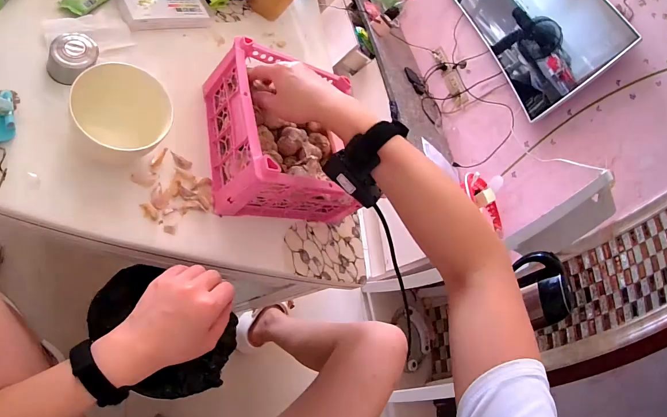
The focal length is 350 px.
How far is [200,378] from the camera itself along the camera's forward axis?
49.8 centimetres

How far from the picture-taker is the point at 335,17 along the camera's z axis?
1731 millimetres

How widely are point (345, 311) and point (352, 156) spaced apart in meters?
1.001

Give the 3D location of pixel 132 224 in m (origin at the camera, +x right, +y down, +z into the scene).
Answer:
(-0.217, 0.020, 0.339)

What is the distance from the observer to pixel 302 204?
1.602ft

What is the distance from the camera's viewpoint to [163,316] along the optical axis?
0.851 ft

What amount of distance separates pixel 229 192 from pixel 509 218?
142.5cm

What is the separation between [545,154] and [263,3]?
1288 mm

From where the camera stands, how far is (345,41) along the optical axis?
5.386 ft

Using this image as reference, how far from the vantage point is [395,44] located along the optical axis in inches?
72.64

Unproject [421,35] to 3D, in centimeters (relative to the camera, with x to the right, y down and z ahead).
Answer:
(59.7, -107.4, 201.0)

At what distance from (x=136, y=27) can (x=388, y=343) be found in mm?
632

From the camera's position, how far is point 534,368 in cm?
21.1

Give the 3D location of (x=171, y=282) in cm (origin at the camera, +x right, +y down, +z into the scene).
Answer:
(-14.4, 6.9, 29.0)

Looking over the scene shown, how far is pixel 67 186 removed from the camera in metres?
0.296

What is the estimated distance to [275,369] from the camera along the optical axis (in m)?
0.821
